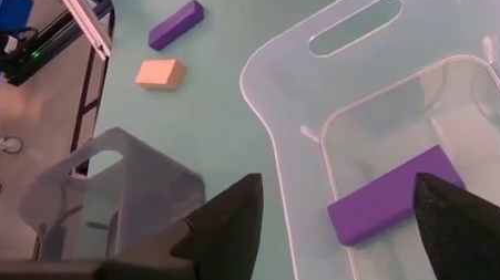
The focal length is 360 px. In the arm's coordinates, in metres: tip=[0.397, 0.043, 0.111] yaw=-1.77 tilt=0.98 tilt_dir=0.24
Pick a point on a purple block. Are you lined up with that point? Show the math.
Purple block: pixel (399, 194)
Where the gripper would land if it went straight down: (433, 244)
Gap right in the picture ≈ -0.009 m
Gap up in the picture ≈ 0.026 m
Picture right, in the arm's axes = (cos(yaw), sin(yaw)) = (cos(-1.77), sin(-1.77)) = (-0.198, -0.980)
Picture up, in the arm's axes = (-sin(yaw), cos(yaw)) = (0.980, -0.198)
Move = gap right × picture right + gap up × picture up = -0.009 × (-0.198, -0.980) + 0.026 × (0.980, -0.198) = (0.027, 0.004) m
New position = tip + move = (0.397, 0.043) + (0.027, 0.004) = (0.424, 0.047) m
Length of the move = √(0.027² + 0.004²) = 0.027 m
Lined up (within 0.02 m)? 0.027 ≥ 0.02, so no
